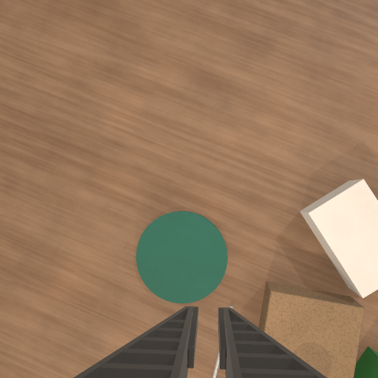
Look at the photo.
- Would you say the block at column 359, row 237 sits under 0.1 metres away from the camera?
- nope
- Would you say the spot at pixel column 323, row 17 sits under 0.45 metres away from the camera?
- yep
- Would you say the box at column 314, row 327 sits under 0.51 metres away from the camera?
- yep
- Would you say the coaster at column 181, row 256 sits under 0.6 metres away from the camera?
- yep
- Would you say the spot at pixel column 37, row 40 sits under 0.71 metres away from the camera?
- yep
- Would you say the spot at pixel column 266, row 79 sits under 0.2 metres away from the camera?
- nope
